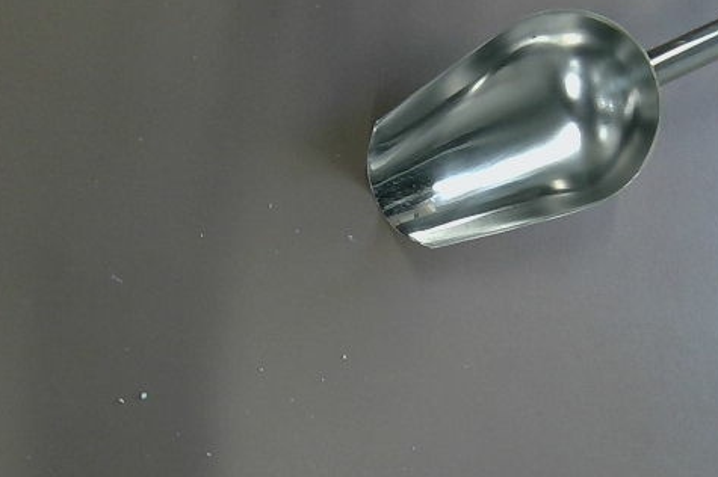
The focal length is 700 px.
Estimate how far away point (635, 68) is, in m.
0.340
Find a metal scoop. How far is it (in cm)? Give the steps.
Location: (537, 126)
Opposite edges: (549, 11), (641, 162)
Apparent size = sqrt((641 - 549)^2 + (162 - 11)^2) = 177 px
Real size ≈ 8.7 cm
Depth = focal length * real size / apparent size = 700 * 8.7 / 177 = 34.4 cm
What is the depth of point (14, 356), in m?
0.345
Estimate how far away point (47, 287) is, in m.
0.347
